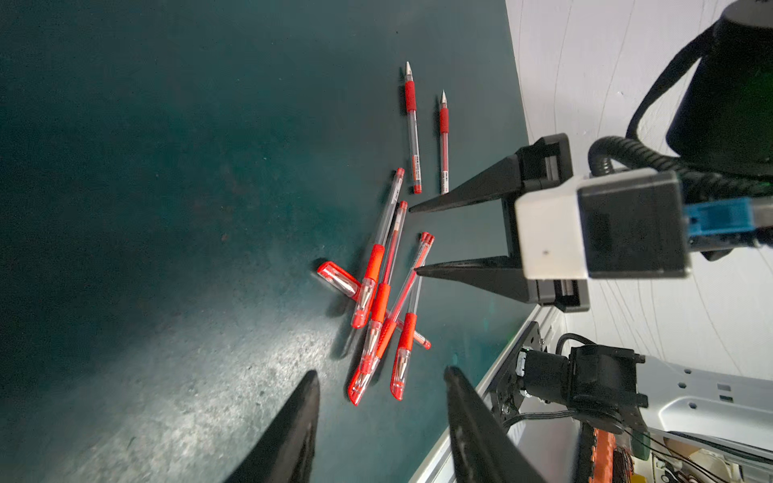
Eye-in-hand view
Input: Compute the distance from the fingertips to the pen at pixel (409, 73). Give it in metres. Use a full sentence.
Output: Measured from the fingertips, the pen at pixel (409, 73) is 0.292 m away.
